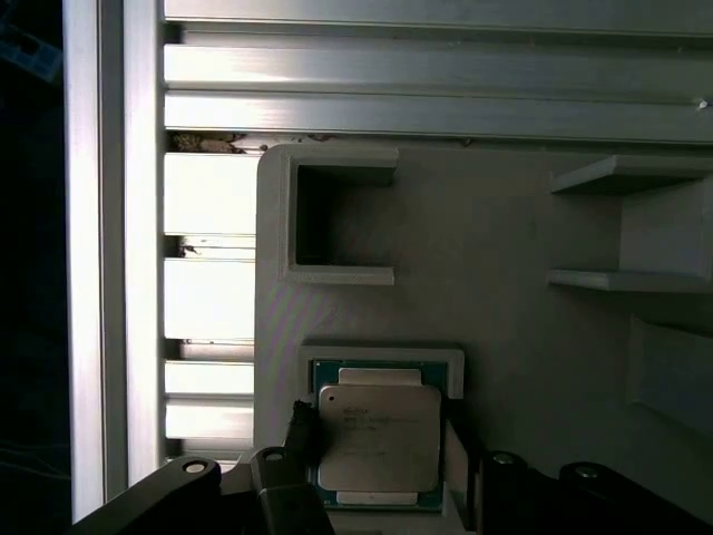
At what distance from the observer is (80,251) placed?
0.546ft

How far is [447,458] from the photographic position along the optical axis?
145mm

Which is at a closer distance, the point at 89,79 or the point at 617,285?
the point at 617,285

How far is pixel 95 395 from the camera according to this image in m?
0.17

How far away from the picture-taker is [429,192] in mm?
160

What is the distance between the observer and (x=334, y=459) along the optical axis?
154 millimetres

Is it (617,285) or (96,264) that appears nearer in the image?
(617,285)

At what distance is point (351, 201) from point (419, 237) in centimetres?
2.8

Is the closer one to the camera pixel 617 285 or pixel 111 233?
pixel 617 285

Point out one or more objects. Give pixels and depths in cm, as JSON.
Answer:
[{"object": "cpu", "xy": [378, 436], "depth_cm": 15.3}, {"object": "grey fixture plate", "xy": [501, 256], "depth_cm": 16.1}]

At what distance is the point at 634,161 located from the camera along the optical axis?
0.12m

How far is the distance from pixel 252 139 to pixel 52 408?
1.13 metres

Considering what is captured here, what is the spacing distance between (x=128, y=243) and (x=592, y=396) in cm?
18.5

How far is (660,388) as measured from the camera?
152 mm

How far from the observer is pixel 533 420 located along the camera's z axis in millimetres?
166

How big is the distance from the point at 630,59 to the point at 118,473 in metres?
0.25

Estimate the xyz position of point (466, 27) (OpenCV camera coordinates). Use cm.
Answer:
(4.2, -9.2, 16.3)

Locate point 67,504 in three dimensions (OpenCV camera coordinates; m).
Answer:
(-0.679, 0.541, 1.034)
